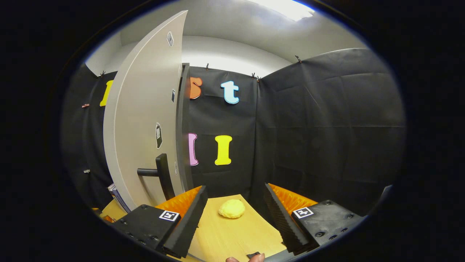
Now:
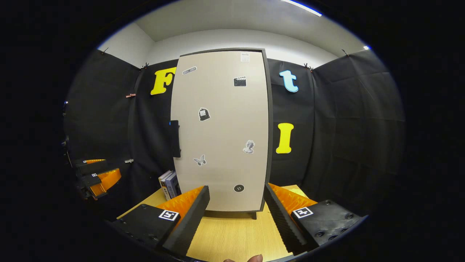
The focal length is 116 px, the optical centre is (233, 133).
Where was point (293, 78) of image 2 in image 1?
[235, 88]
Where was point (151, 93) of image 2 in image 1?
[100, 104]
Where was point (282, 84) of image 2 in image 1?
[221, 96]
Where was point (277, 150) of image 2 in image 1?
[216, 162]
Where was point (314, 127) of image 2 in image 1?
[255, 138]
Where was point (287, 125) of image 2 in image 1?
[225, 137]
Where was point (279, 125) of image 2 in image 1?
[217, 137]
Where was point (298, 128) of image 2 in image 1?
[237, 140]
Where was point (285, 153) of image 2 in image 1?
[225, 164]
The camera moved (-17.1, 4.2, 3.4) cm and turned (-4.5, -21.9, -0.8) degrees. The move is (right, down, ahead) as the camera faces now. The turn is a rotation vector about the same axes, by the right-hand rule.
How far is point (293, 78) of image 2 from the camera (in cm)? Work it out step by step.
Same point in image 1: (235, 88)
Lens distortion: too large to triangulate
Estimated depth ≈ 94.2 cm
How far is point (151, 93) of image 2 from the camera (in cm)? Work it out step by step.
Same point in image 1: (100, 104)
Lens distortion: too large to triangulate
Estimated depth ≈ 69.6 cm
